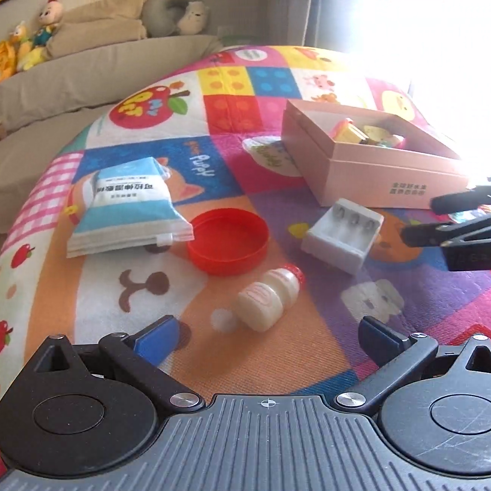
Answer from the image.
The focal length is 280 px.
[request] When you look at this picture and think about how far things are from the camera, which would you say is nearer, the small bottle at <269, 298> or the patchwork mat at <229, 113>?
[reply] Should be the small bottle.
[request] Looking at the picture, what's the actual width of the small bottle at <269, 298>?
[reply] The small bottle at <269, 298>: about 2.4 cm.
